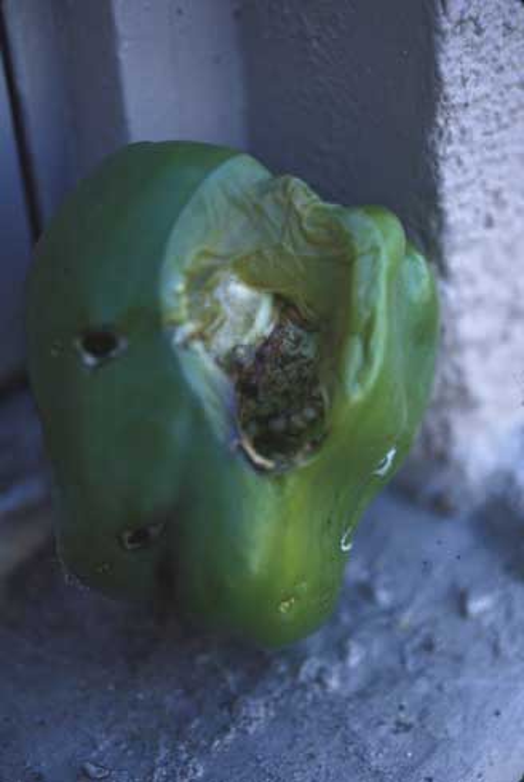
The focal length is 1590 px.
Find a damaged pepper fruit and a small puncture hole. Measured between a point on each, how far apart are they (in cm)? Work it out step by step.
Damaged pepper fruit: pixel (224, 382), depth ~ 30.5 cm
Small puncture hole: pixel (99, 345), depth ~ 30.0 cm
Gap across the image ~ 2.4 cm
Depth gap = 30.5 - 30.0 = 0.5 cm
Distance = sqrt(gap across the image**2 + depth gap**2) = sqrt(2.4**2 + 0.5**2) = 2.5 cm
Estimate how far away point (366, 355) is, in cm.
30.2
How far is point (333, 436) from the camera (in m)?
0.304
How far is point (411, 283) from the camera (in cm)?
32.4
